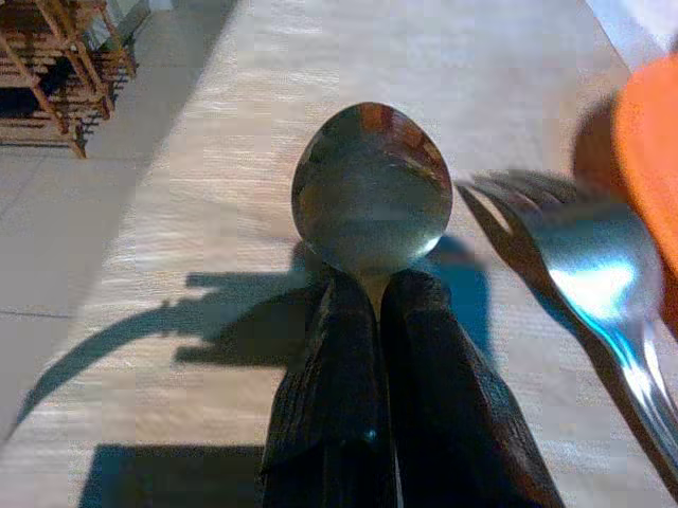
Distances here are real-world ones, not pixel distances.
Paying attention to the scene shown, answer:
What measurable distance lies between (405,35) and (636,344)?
17.4cm

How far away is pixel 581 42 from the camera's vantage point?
8.40 inches

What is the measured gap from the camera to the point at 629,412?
3.95 inches

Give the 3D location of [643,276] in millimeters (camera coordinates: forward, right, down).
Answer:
(100, 71, 5)

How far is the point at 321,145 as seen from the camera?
0.118m

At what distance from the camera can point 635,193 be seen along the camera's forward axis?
0.128m

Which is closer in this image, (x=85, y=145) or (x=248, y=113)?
(x=248, y=113)

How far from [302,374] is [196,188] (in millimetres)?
98

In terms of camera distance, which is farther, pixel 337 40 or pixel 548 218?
pixel 337 40

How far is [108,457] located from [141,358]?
24 mm

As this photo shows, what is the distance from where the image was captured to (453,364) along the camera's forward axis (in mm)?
65

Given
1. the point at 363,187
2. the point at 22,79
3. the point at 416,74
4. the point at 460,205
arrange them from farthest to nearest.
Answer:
the point at 22,79
the point at 416,74
the point at 460,205
the point at 363,187

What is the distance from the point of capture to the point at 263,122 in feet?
0.543

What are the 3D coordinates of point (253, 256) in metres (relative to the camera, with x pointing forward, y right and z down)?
(0.128, -0.027, 0.001)

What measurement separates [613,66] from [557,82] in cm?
3.3

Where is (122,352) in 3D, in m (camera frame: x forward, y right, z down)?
(0.113, -0.059, 0.026)

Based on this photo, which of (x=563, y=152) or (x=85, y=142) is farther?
(x=85, y=142)

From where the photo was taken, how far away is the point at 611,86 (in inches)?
7.27

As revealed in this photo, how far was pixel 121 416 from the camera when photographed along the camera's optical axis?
0.339 feet

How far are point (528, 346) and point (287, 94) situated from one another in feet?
0.434

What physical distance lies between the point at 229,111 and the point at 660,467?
17.3cm

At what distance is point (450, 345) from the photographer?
6.9 centimetres

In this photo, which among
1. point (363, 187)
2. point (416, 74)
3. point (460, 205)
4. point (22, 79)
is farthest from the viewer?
point (22, 79)
